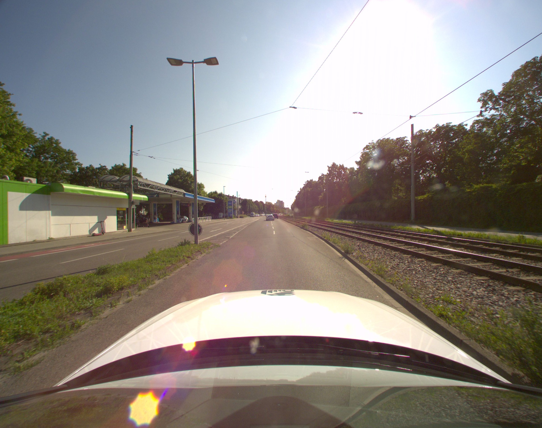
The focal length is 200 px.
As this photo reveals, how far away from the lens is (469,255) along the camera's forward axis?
6.79m

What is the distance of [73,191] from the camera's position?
14.9 m

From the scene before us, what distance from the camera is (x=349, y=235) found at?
13.2m

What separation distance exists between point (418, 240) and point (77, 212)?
24265 millimetres

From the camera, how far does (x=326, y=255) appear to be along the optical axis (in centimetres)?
732

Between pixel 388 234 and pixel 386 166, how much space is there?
77.8 ft

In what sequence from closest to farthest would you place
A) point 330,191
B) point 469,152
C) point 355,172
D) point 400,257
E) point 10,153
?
point 400,257 → point 469,152 → point 10,153 → point 355,172 → point 330,191

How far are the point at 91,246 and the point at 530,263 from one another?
18776 mm

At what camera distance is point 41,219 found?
13.6 metres

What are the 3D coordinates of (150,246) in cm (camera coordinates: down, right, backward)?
(175, -665, -1082)

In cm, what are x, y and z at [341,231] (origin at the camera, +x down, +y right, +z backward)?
(153, 551, -1660)

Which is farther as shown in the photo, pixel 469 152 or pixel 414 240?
pixel 469 152

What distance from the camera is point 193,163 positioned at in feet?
30.8

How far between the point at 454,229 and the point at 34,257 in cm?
2314

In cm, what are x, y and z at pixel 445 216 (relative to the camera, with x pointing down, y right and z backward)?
(31, 1510, -1798)

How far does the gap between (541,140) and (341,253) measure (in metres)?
25.7

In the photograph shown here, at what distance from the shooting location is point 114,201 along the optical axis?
20.2 m

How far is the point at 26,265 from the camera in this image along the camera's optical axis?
7071 mm

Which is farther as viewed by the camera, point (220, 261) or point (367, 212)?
point (367, 212)

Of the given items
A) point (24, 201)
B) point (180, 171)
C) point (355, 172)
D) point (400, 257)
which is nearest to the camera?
point (400, 257)

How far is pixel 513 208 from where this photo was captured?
508 inches

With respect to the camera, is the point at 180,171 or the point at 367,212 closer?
the point at 367,212

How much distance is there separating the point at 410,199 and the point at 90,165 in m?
63.5
